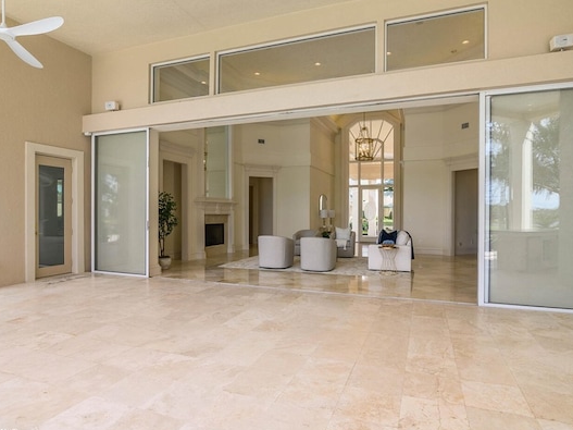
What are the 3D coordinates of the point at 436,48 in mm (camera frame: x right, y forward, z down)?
(2076, 4788, -2302)

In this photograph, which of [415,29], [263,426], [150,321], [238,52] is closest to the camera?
[263,426]

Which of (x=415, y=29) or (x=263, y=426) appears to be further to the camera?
(x=415, y=29)

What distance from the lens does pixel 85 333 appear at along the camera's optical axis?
3528 millimetres

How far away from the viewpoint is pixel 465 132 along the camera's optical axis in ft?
31.7

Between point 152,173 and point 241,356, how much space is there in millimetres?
4630

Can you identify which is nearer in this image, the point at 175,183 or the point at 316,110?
the point at 316,110

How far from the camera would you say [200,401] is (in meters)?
2.25

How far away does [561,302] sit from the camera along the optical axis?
4.20 meters

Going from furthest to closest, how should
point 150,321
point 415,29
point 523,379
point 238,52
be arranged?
point 238,52 → point 415,29 → point 150,321 → point 523,379

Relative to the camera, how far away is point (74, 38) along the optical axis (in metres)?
6.33

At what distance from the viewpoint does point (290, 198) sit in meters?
12.5

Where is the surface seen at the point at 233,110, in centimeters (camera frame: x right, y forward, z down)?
(-86, 567, -169)

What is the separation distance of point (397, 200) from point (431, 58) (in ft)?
29.5

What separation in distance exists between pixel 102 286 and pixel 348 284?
13.3 ft

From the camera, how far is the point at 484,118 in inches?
177

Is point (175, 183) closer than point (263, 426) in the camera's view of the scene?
No

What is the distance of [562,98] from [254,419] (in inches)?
194

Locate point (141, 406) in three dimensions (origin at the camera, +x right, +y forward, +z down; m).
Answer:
(-0.90, 2.19, 1.19)

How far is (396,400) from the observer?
2254mm

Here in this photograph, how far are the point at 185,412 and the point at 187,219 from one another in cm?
750

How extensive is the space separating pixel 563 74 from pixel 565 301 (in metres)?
2.71

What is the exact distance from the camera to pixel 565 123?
4.19m
